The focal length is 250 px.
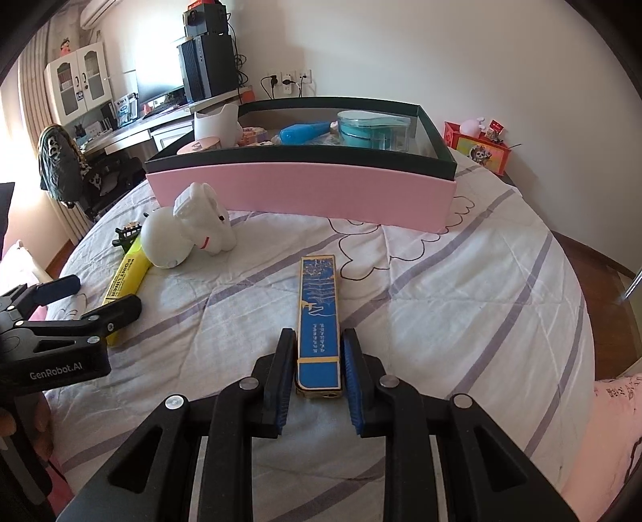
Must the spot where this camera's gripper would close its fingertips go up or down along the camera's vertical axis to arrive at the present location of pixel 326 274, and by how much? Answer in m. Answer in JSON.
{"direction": "up", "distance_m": 0.037}

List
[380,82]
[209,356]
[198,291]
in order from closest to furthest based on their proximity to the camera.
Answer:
[209,356] < [198,291] < [380,82]

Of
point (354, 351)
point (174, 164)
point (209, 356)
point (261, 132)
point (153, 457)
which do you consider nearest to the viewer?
point (153, 457)

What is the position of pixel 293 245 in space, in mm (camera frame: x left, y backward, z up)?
(16, -171, 21)

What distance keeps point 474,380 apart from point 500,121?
1473mm

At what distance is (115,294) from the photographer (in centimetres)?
13.2

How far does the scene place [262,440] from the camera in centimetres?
8.9

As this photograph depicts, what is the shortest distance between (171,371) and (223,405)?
69 mm

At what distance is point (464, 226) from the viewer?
0.174m

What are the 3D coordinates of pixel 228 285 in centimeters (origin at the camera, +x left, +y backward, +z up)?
(5.6, -15.0, -0.7)

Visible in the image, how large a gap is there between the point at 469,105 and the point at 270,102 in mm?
1191

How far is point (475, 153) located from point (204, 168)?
1219 mm

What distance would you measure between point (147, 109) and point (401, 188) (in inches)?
83.02

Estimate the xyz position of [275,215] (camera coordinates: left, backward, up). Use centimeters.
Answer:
(3.3, -19.6, 4.9)

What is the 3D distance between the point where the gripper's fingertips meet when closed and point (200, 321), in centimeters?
7.0

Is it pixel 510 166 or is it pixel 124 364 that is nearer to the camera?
pixel 124 364

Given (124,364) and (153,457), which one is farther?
(124,364)

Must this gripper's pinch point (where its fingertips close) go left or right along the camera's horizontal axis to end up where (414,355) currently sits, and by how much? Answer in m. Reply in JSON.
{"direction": "right", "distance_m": 0.047}

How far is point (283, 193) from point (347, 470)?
182 millimetres

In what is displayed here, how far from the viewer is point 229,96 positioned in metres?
0.981

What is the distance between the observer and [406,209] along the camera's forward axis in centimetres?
16.5

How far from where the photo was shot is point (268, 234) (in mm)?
180

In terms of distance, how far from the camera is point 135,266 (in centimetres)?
15.0

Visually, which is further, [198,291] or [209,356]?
[198,291]

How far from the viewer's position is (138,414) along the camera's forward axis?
0.091 m

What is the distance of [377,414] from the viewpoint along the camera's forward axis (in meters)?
0.066

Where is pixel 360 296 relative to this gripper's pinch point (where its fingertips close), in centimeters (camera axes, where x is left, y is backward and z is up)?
(-2.4, -1.0, 2.4)
